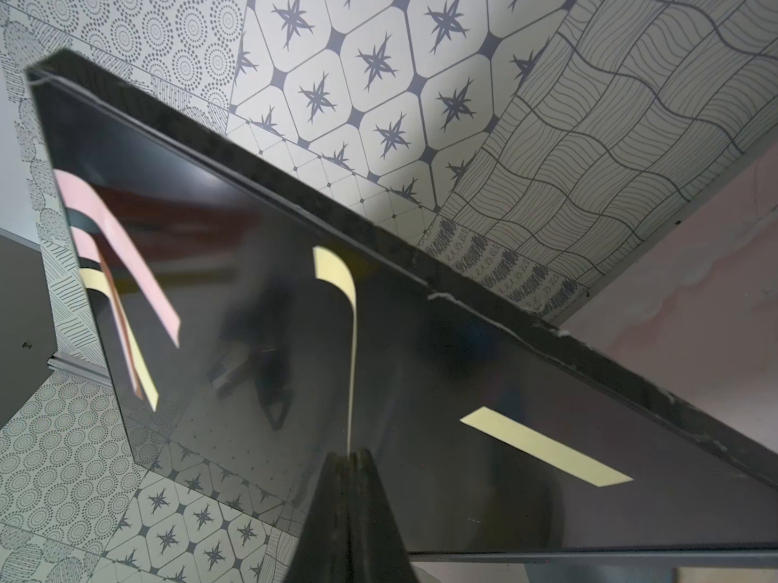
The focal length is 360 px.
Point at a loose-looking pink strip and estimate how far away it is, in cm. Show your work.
Pixel: (80, 197)
Opposite edges: (57, 169), (179, 324)
Size in pixels = sqrt((179 - 57)^2 + (324 - 169)^2) = 197 px
Actual size: about 8.0 cm
Depth = focal length * actual size / size in pixels = 360 * 8.0 / 197 = 14.6 cm
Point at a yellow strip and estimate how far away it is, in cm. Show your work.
Pixel: (485, 419)
Opposite edges: (471, 413), (617, 483)
Size in pixels = sqrt((617 - 471)^2 + (483 - 413)^2) = 162 px
Actual size: about 7.7 cm
Depth = focal length * actual size / size in pixels = 360 * 7.7 / 162 = 17.1 cm
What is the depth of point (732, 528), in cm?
16.3
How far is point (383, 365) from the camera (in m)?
0.154
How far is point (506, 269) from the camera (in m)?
0.582
